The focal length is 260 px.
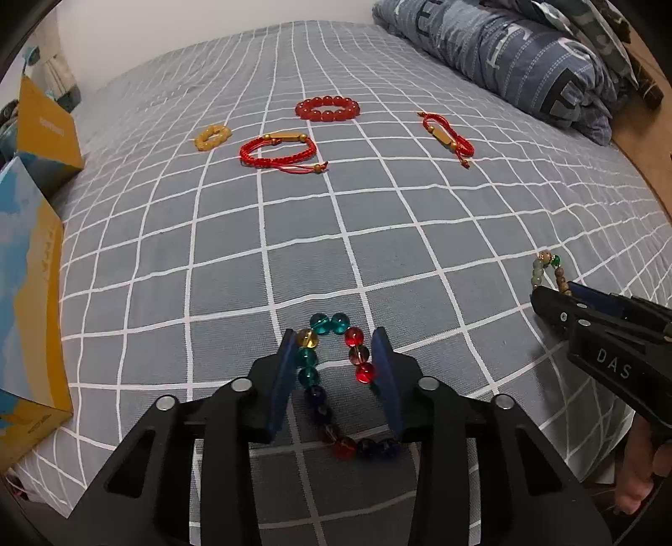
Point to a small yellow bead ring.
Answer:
(213, 137)

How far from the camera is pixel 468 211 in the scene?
171 millimetres

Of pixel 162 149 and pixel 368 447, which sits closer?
pixel 368 447

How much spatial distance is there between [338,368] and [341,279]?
4.8 cm

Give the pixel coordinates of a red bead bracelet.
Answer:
[328,109]

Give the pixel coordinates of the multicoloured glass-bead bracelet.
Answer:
(336, 378)

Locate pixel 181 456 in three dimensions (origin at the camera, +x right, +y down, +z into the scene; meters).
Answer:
(-0.043, 0.051, 0.050)

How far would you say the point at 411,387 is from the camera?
7.6 cm

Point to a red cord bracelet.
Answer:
(279, 153)

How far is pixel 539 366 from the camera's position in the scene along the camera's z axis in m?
0.106

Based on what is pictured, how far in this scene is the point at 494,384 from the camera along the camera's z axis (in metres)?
0.104

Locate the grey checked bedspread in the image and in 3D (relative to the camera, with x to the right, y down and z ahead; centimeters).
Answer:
(378, 235), at (2.7, -2.4, 15.5)

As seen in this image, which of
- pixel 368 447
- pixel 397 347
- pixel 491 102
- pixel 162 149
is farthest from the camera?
pixel 491 102

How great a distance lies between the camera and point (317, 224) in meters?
0.158

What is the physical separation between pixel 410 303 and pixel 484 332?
0.046 m

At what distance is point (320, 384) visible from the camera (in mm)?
110

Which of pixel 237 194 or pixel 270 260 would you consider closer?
pixel 270 260

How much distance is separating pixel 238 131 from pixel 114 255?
6.97 inches

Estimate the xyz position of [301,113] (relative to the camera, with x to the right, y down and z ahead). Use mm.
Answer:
(-35, -178, 243)

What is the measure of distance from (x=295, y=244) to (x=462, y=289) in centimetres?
10.2

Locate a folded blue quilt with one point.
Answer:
(525, 55)

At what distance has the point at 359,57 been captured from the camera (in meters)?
0.477

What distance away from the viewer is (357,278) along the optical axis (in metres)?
0.140
